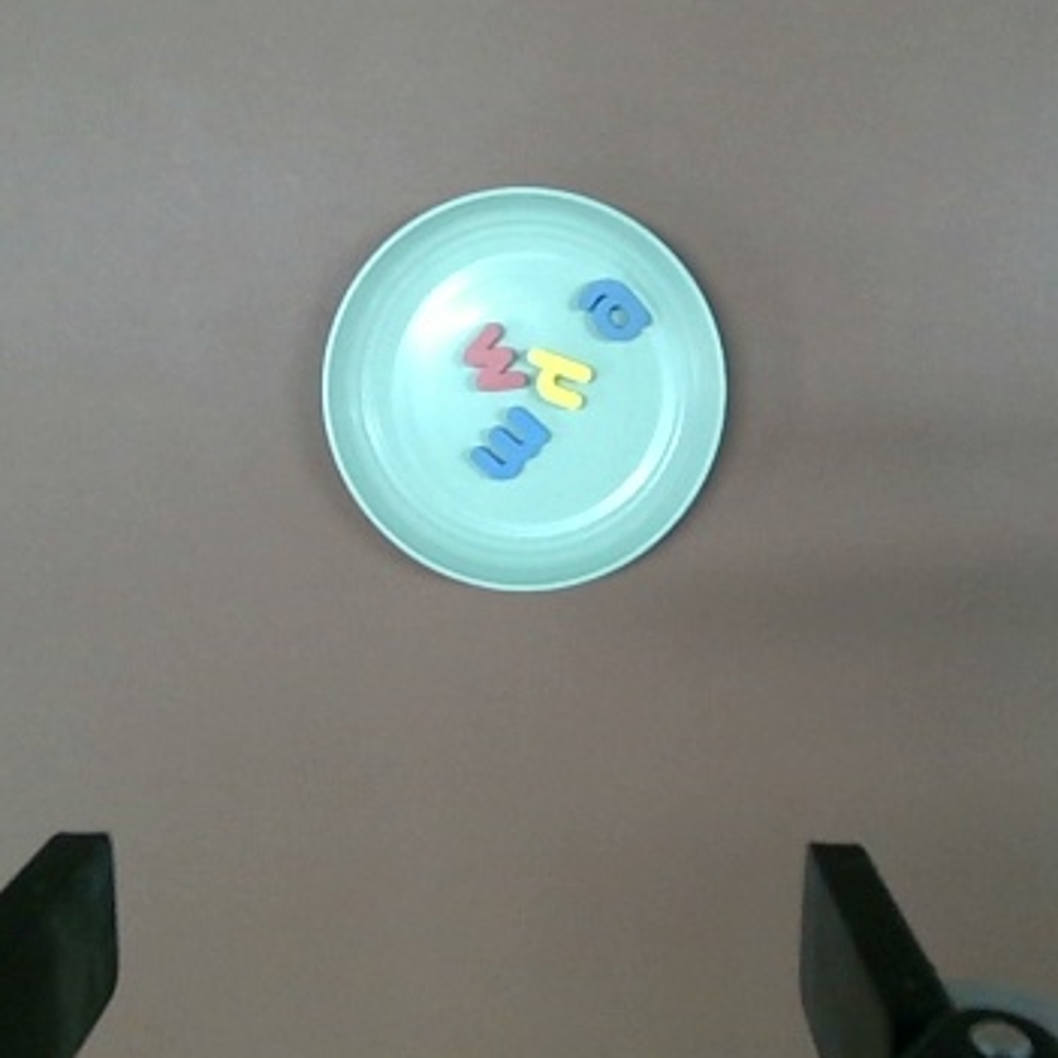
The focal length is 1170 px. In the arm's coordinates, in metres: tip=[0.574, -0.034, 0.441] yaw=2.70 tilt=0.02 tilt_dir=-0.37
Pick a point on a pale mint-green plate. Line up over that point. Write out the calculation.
Pale mint-green plate: pixel (504, 519)
Going straight down, the gripper lands at: (535, 503)
Offset right in the picture ≈ -0.016 m
Offset up in the picture ≈ -0.009 m
Picture right, in the arm's axes = (cos(yaw), sin(yaw)) = (cos(2.70), sin(2.70)) = (-0.904, 0.427)
Picture up, in the arm's axes = (-sin(yaw), cos(yaw)) = (-0.427, -0.904)
Move = offset right × picture right + offset up × picture up = -0.016 × (-0.904, 0.427) + (-0.009) × (-0.427, -0.904) = (0.018, 0.001) m
New position = tip + move = (0.574, -0.034) + (0.018, 0.001) = (0.592, -0.033) m
Length of the move = √(0.018² + 0.001²) = 0.018 m
Lined up to begin with (within 0.02 m)? 0.018 < 0.02, so yes
